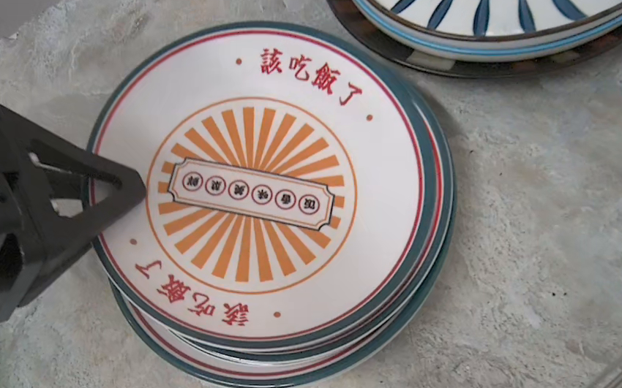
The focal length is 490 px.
[INFO] sensor-to-surface at (276, 9) distance: 39.5 cm
[INFO] depth of the top plate seen at (266, 259): 26.8 cm
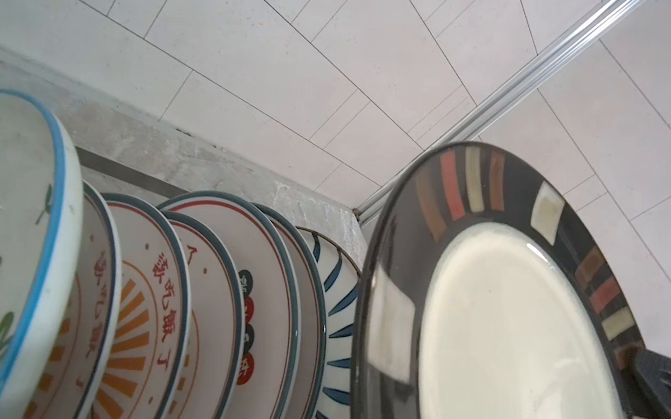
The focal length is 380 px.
[INFO] sensor-to-surface at (495, 187) distance: 17.2 cm
[INFO] depth of the surface at (337, 73): 59.5 cm
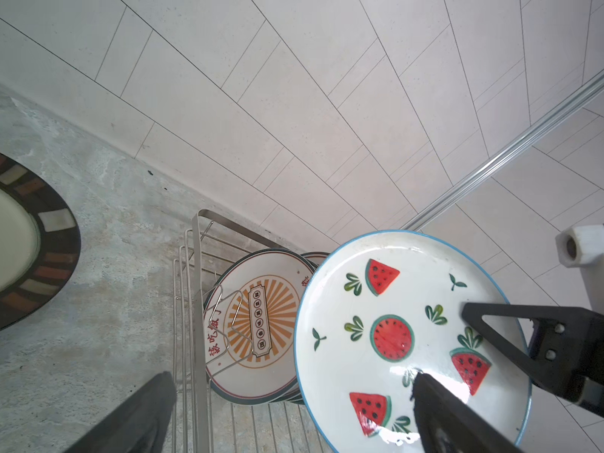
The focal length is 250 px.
[INFO] sensor-to-sunburst plate seen at (255, 333) distance: 31.0 cm
[INFO] depth of the surface at (167, 311): 31.8 cm
